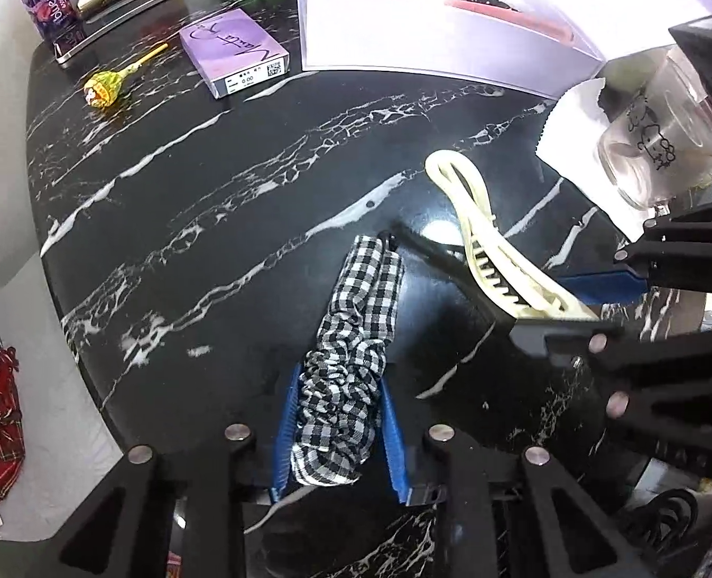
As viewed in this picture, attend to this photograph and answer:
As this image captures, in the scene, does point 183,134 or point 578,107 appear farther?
point 578,107

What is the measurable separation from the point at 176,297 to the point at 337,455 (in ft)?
0.310

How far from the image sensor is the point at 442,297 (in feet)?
0.468

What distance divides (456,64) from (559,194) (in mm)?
108

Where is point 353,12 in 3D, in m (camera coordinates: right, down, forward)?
(0.002, -0.150, 0.128)

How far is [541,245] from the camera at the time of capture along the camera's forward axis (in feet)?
0.518

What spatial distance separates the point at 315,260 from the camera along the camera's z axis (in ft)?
0.456

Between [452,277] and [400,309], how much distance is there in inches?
1.18

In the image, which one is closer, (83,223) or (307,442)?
(307,442)

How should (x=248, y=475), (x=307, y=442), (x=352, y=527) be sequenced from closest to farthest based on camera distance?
(x=248, y=475), (x=307, y=442), (x=352, y=527)

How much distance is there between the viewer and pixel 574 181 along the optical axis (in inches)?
6.84

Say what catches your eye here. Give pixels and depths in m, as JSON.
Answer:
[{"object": "lollipop", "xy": [108, 85], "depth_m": 0.130}, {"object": "black-and-white checked fabric hair clip", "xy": [351, 357], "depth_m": 0.105}, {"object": "purple box", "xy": [234, 51], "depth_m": 0.148}, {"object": "black marble table", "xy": [179, 225], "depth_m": 0.134}]

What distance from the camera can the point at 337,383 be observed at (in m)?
0.100

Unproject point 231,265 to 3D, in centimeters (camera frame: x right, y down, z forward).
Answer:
(-5.4, -1.0, 13.3)

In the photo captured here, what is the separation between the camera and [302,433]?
3.60 inches

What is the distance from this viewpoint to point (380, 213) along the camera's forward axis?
14.8cm

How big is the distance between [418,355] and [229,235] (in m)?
0.099

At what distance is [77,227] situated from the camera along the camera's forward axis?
12.6 cm
